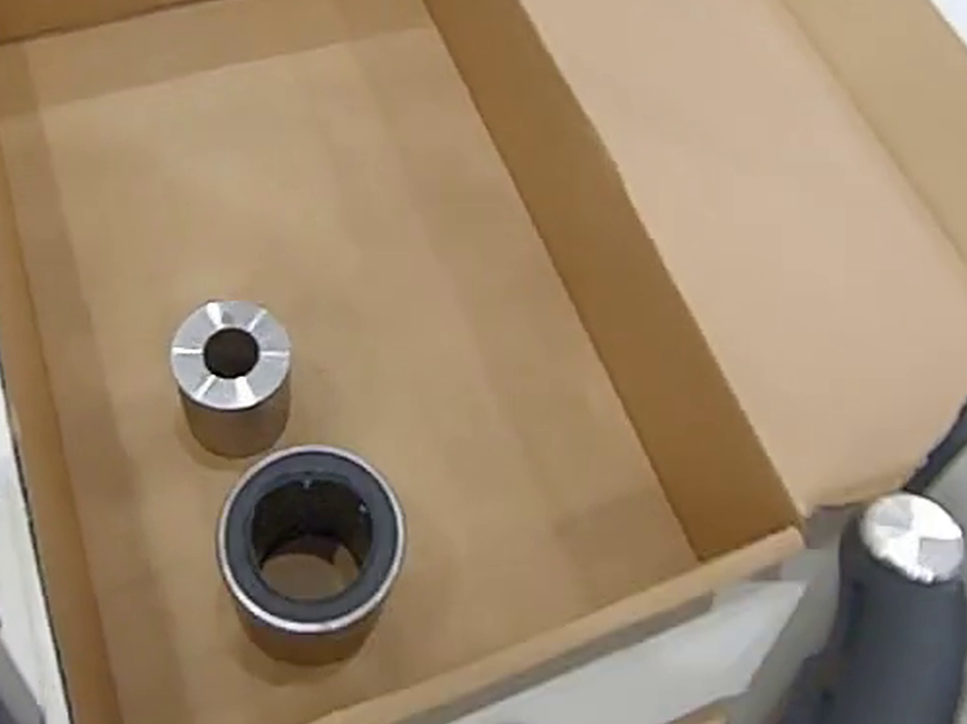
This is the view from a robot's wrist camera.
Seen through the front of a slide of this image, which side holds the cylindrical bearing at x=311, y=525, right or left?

left

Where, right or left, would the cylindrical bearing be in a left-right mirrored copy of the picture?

right

